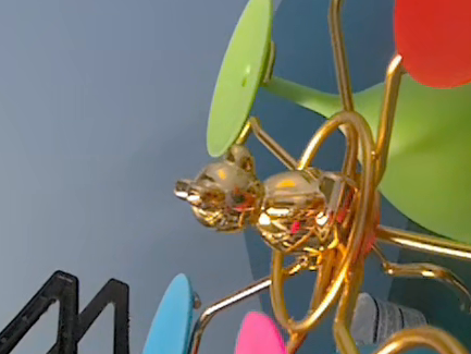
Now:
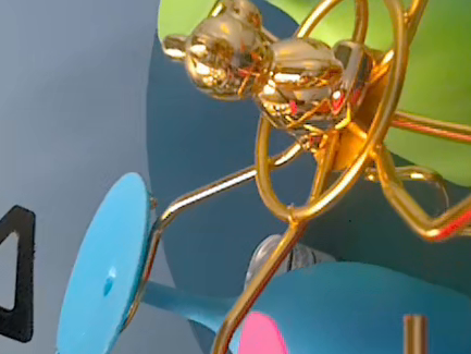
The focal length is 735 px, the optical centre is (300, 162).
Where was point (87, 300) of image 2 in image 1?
out of view
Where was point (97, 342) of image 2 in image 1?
out of view
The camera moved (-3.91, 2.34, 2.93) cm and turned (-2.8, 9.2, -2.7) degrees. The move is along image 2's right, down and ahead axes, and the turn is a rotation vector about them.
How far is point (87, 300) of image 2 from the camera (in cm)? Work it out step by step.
Match in image 1: out of view, so can't triangulate
Depth ≈ 27.6 cm
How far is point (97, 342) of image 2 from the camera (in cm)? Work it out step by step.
Match in image 1: out of view, so can't triangulate
Depth ≈ 25.4 cm
